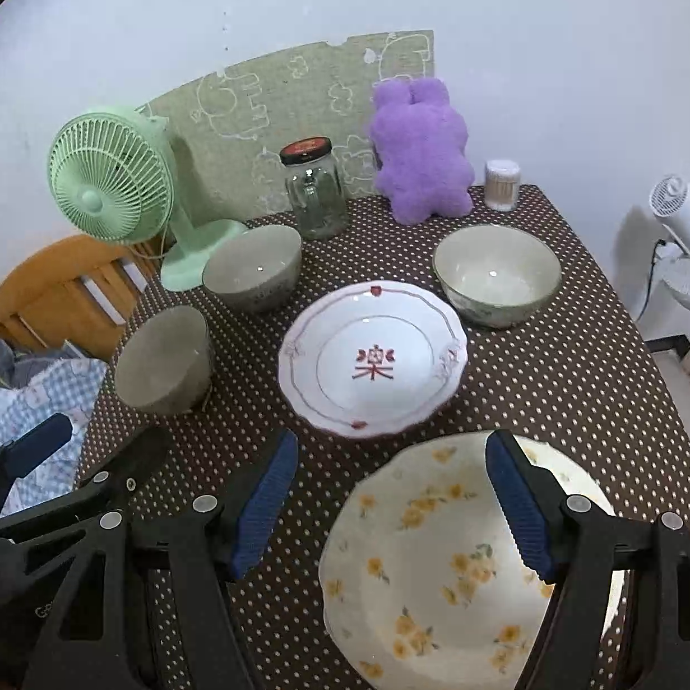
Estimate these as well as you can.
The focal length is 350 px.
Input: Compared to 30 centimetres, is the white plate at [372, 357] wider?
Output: no
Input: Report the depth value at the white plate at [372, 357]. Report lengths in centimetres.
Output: 34.4
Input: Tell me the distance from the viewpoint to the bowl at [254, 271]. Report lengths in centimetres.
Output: 41.0
